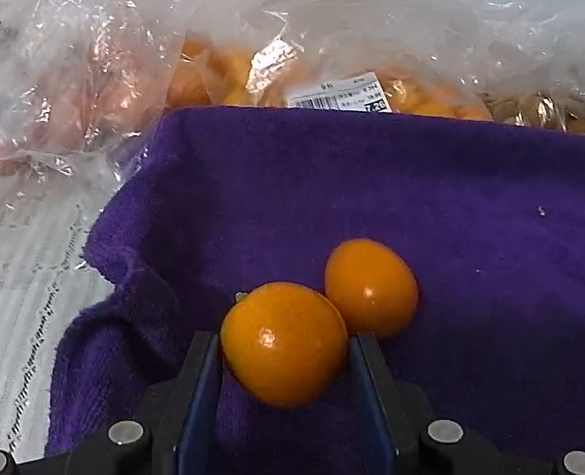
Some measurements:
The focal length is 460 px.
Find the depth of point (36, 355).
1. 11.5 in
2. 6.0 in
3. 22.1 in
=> 2.
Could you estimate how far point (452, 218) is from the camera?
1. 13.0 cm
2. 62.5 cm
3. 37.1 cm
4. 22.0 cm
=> 4.
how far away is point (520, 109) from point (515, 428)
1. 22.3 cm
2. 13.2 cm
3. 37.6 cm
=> 1.
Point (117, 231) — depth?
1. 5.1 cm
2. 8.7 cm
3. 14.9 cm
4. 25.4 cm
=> 3.
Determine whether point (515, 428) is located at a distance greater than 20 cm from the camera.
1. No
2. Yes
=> 1.
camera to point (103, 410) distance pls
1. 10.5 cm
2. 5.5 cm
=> 1.
